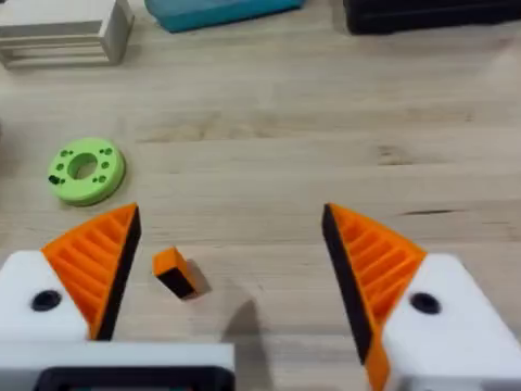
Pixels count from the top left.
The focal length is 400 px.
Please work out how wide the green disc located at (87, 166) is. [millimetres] My estimate is 88mm.
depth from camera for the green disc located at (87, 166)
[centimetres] About 49.4cm.
